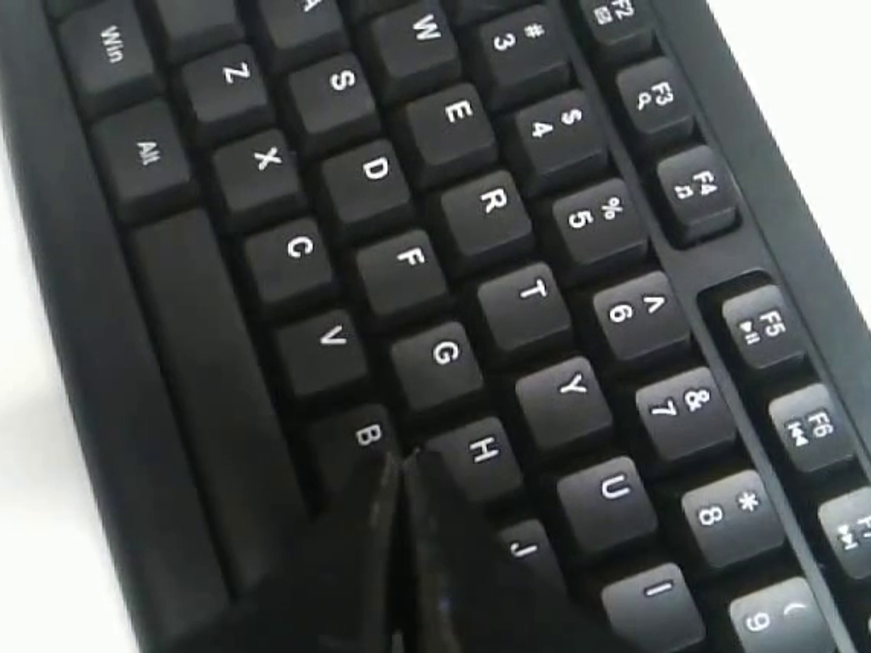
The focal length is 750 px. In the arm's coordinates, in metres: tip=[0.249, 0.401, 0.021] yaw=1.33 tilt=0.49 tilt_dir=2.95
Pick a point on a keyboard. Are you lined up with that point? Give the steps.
Keyboard: at (505, 235)
Where the gripper would land: (399, 533)
Gap right in the picture ≈ 0.019 m
Gap up in the picture ≈ 0.055 m
Picture right, in the arm's axes = (cos(yaw), sin(yaw)) = (cos(1.33), sin(1.33)) = (0.238, 0.971)
Picture up, in the arm's axes = (-sin(yaw), cos(yaw)) = (-0.971, 0.238)
Move = gap right · picture right + gap up · picture up = 0.019 · (0.238, 0.971) + 0.055 · (-0.971, 0.238) = (-0.049, 0.032) m
Goal = tip + move = (0.249, 0.401) + (-0.049, 0.032) = (0.200, 0.433) m
Distance to move = √((-0.049)² + 0.032²) = 0.059 m
Lined up (within 0.02 m)? 0.059 ≥ 0.02, so no
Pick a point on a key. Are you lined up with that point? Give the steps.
Key: at (139, 148)
Where the gripper would land: (399, 533)
Gap right in the picture ≈ -0.052 m
Gap up in the picture ≈ 0.073 m
Picture right, in the arm's axes = (cos(yaw), sin(yaw)) = (cos(1.33), sin(1.33)) = (0.238, 0.971)
Picture up, in the arm's axes = (-sin(yaw), cos(yaw)) = (-0.971, 0.238)
Move = gap right · picture right + gap up · picture up = -0.052 · (0.238, 0.971) + 0.073 · (-0.971, 0.238) = (-0.083, -0.033) m
Goal = tip + move = (0.249, 0.401) + (-0.083, -0.033) = (0.166, 0.368) m
Distance to move = √((-0.083)² + (-0.033)²) = 0.089 m
Lined up (within 0.02 m)? 0.089 ≥ 0.02, so no
